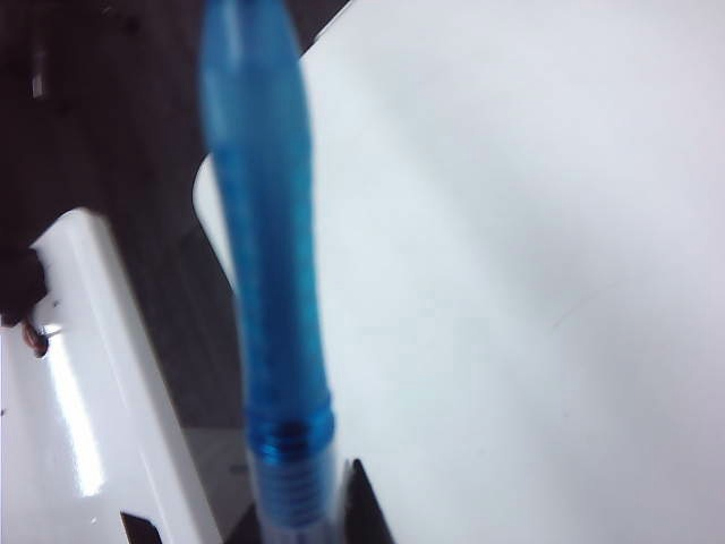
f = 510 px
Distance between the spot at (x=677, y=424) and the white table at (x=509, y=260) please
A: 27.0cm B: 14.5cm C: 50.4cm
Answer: B
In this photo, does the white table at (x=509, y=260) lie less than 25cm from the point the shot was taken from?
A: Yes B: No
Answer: B
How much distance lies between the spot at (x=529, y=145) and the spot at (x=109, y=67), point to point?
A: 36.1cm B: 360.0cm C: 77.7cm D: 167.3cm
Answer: D
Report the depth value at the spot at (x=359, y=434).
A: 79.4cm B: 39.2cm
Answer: B
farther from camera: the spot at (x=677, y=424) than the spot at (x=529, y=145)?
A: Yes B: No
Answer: B
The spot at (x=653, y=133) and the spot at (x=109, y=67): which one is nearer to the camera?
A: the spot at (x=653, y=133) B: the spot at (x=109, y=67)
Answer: A
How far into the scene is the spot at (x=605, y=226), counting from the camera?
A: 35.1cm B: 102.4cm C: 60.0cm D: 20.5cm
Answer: A
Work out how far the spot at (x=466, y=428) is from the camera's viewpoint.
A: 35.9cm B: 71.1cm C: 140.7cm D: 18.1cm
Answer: A
